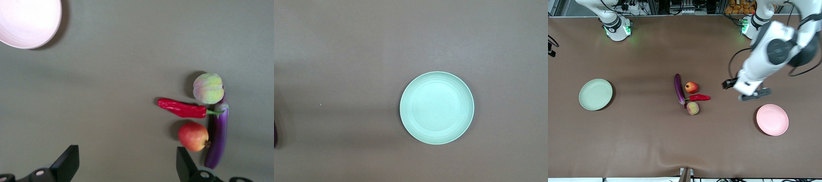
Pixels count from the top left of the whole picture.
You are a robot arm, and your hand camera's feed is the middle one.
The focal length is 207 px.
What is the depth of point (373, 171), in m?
0.689
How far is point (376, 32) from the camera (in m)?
0.613
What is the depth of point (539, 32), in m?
0.590
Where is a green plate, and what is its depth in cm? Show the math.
Pixel: (436, 107)
Endpoints: (399, 107), (474, 107)
Size in pixels = 474 − 399 = 75 px
True size ≈ 22.4 cm
Depth = focal length × true size / size in pixels = 207 × 22.4 / 75 = 61.8 cm
